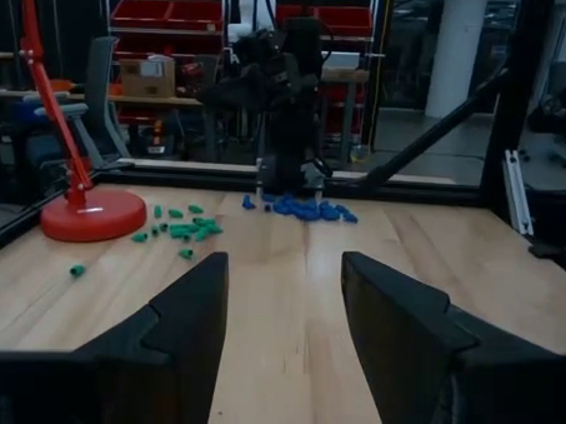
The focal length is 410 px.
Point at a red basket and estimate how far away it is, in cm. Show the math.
Pixel: (144, 13)
Edges: (113, 13), (170, 13)
Size in pixels = 170 − 113 = 57 px
Physical size ≈ 61.2 cm
Depth = focal length × physical size / size in pixels = 410 × 61.2 / 57 = 440.2 cm
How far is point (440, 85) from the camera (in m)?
4.774
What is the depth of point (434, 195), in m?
0.742
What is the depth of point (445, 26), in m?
4.598
